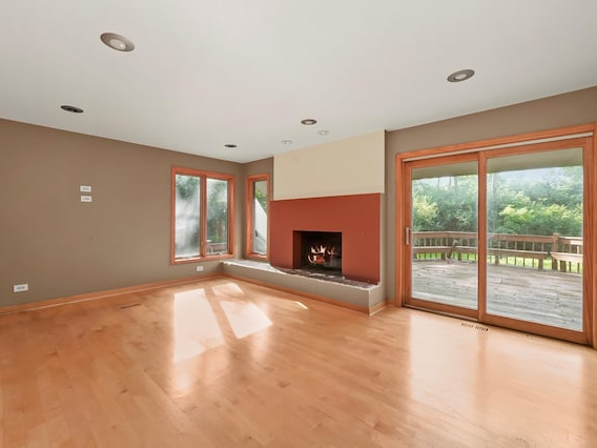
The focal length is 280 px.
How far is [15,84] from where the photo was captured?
2.64 metres

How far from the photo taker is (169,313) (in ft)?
12.0

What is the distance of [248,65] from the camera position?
2354 mm

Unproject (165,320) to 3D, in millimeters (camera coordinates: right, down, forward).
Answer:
(-1653, 1192, 3408)

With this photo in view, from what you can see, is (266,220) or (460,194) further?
(266,220)

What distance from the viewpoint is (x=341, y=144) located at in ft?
14.9

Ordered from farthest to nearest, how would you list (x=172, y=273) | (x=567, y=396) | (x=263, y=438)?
(x=172, y=273) → (x=567, y=396) → (x=263, y=438)

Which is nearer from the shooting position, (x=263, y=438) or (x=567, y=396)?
(x=263, y=438)

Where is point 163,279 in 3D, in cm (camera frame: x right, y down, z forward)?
(-253, 103, 512)

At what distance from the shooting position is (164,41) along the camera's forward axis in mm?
2010

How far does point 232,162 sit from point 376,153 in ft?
11.1

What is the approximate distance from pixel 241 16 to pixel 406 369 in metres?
2.90

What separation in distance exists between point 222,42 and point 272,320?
2.91 m

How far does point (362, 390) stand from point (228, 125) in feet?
11.4

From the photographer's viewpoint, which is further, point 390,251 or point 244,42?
point 390,251

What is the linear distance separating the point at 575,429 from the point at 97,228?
18.5ft

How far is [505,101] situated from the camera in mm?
3099

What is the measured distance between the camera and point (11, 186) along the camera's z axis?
142 inches

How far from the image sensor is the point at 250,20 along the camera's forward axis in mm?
1814

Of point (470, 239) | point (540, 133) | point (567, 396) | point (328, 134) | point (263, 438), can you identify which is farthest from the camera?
point (328, 134)

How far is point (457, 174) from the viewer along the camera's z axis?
370 centimetres

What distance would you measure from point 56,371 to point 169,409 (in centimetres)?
123

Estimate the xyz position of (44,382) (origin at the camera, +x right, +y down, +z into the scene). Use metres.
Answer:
(-1.95, 1.21, 2.08)
